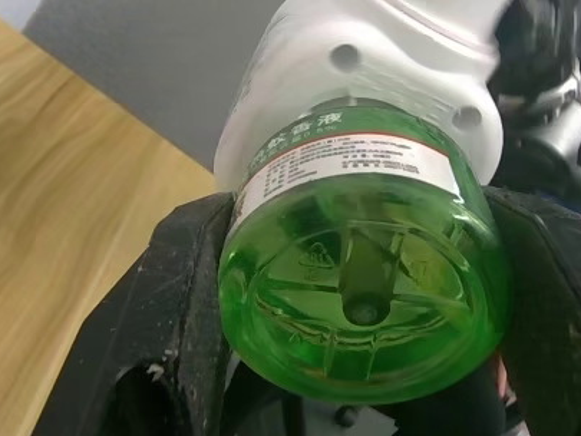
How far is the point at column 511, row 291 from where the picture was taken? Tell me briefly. About 7.9 cm.
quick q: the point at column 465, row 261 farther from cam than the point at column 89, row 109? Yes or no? no
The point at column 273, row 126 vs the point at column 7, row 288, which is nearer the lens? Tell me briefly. Should be the point at column 273, row 126.
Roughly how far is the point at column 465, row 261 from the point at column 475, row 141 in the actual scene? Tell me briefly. Straight line: 3.9 cm.
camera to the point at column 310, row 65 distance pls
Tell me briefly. Roughly 9.7 cm from the viewpoint.
